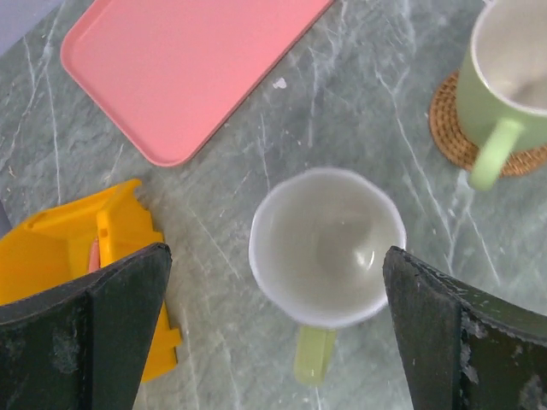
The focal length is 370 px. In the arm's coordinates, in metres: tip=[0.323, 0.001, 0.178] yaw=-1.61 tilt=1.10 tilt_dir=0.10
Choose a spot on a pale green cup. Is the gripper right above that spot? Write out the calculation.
Pale green cup: pixel (326, 228)
Where the gripper would land: (335, 266)
Gap right in the picture ≈ 0.004 m
Gap up in the picture ≈ 0.022 m
Picture right, in the arm's axes = (cos(yaw), sin(yaw)) = (cos(-1.61), sin(-1.61)) = (-0.039, -0.999)
Picture up, in the arm's axes = (-sin(yaw), cos(yaw)) = (0.999, -0.039)
Move = gap right × picture right + gap up × picture up = 0.004 × (-0.039, -0.999) + 0.022 × (0.999, -0.039) = (0.022, -0.005) m
New position = tip + move = (0.323, 0.001) + (0.022, -0.005) = (0.345, -0.004) m
Length of the move = √(0.022² + (-0.005)²) = 0.023 m
Lined up (within 0.02 m)? 0.023 ≥ 0.02, so no
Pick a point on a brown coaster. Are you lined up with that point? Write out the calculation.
Brown coaster: pixel (457, 149)
Where the gripper would land: (335, 266)
Gap right in the picture ≈ 0.100 m
Gap up in the picture ≈ 0.091 m
Picture right, in the arm's axes = (cos(yaw), sin(yaw)) = (cos(-1.61), sin(-1.61)) = (-0.039, -0.999)
Picture up, in the arm's axes = (-sin(yaw), cos(yaw)) = (0.999, -0.039)
Move = gap right × picture right + gap up × picture up = 0.100 × (-0.039, -0.999) + 0.091 × (0.999, -0.039) = (0.087, -0.103) m
New position = tip + move = (0.323, 0.001) + (0.087, -0.103) = (0.410, -0.102) m
Length of the move = √(0.087² + (-0.103)²) = 0.135 m
Lined up (within 0.02 m)? 0.135 ≥ 0.02, so no
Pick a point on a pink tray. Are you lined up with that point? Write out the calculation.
Pink tray: pixel (168, 60)
Where the gripper would land: (335, 266)
Gap right in the picture ≈ -0.167 m
Gap up in the picture ≈ 0.209 m
Picture right, in the arm's axes = (cos(yaw), sin(yaw)) = (cos(-1.61), sin(-1.61)) = (-0.039, -0.999)
Picture up, in the arm's axes = (-sin(yaw), cos(yaw)) = (0.999, -0.039)
Move = gap right × picture right + gap up × picture up = -0.167 × (-0.039, -0.999) + 0.209 × (0.999, -0.039) = (0.215, 0.159) m
New position = tip + move = (0.323, 0.001) + (0.215, 0.159) = (0.538, 0.160) m
Length of the move = √(0.215² + 0.159²) = 0.267 m
Lined up (within 0.02 m)? 0.267 ≥ 0.02, so no
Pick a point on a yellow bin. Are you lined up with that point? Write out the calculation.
Yellow bin: pixel (42, 249)
Where the gripper would land: (335, 266)
Gap right in the picture ≈ -0.269 m
Gap up in the picture ≈ 0.013 m
Picture right, in the arm's axes = (cos(yaw), sin(yaw)) = (cos(-1.61), sin(-1.61)) = (-0.039, -0.999)
Picture up, in the arm's axes = (-sin(yaw), cos(yaw)) = (0.999, -0.039)
Move = gap right × picture right + gap up × picture up = -0.269 × (-0.039, -0.999) + 0.013 × (0.999, -0.039) = (0.023, 0.268) m
New position = tip + move = (0.323, 0.001) + (0.023, 0.268) = (0.346, 0.269) m
Length of the move = √(0.023² + 0.268²) = 0.269 m
Lined up (within 0.02 m)? 0.269 ≥ 0.02, so no
